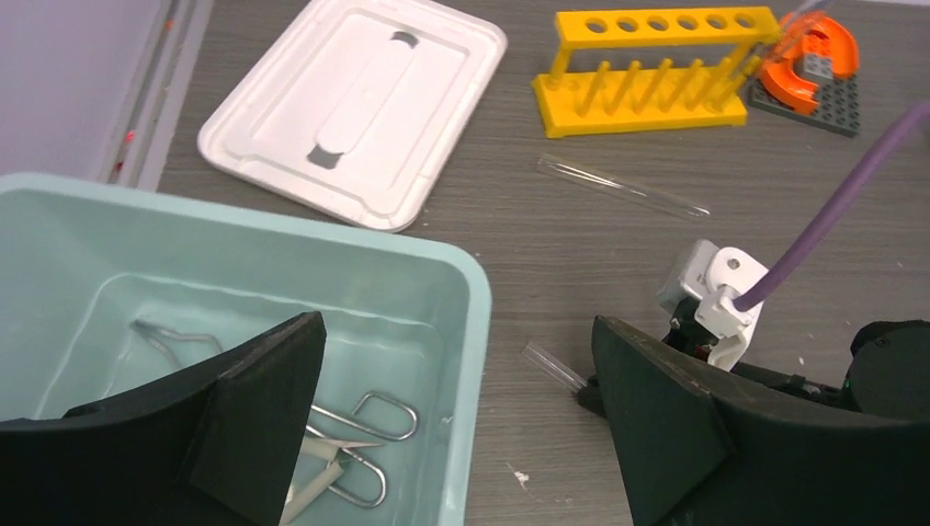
the depth move for the white lid to reach the teal bin located at (121, 254), relative to the camera, is closer
The teal bin located at (121, 254), as compared with the white lid, is found further to the left in the image.
Vertical direction in the photo, the white lid to the teal bin located at (121, 254): down.
